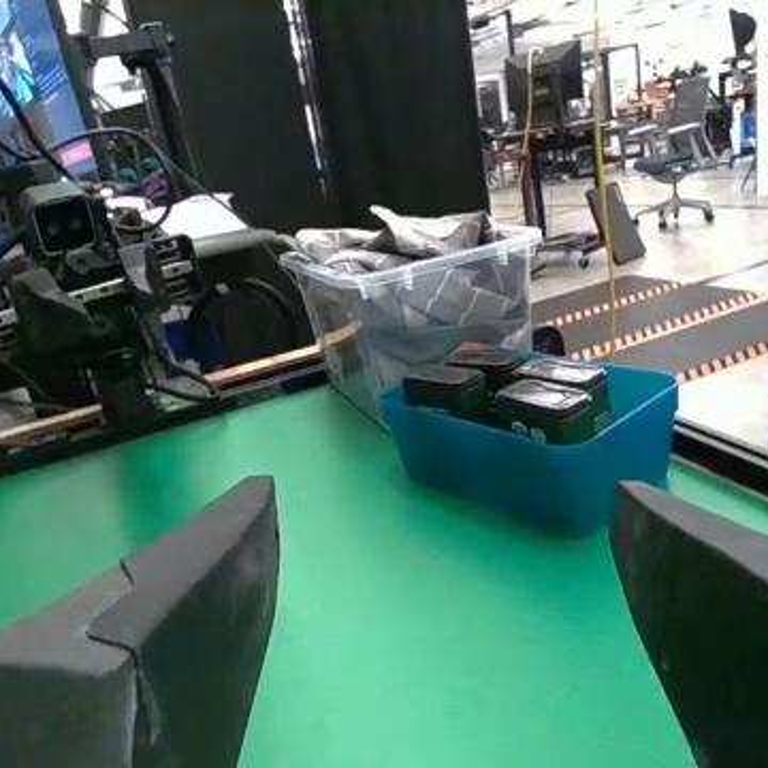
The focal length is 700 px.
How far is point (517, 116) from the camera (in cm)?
442.7
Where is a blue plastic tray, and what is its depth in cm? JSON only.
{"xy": [549, 483], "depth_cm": 41.4}
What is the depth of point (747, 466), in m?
0.441
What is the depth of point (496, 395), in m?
0.445
